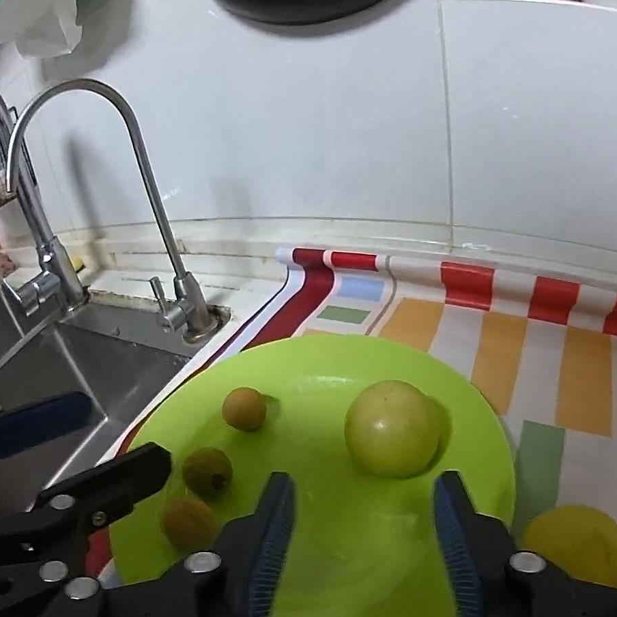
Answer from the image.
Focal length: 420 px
Question: If something is placed just right of the large yellow-green round fruit at (393, 424) in the picture, is it on the side of the large yellow-green round fruit at (393, 424) that faces the brown fruit at (246, 406)?
[1] yes
[2] no
Answer: [2]

Question: Measuring each object's horizontal distance from the right edge of the image, which is farther, the large yellow-green round fruit at (393, 424) or the brown fruit at (246, 406)?
[1] the brown fruit
[2] the large yellow-green round fruit
Answer: [1]

Question: Which is less likely to get stuck when fed through a small hole, the large yellow-green round fruit at (393, 424) or the brown fruit at (246, 406)?
[1] the brown fruit
[2] the large yellow-green round fruit
Answer: [1]

Question: If the brown fruit at (246, 406) were set centered on the large yellow-green round fruit at (393, 424), would some of the large yellow-green round fruit at (393, 424) still show around it when seen from above?
[1] no
[2] yes
Answer: [2]

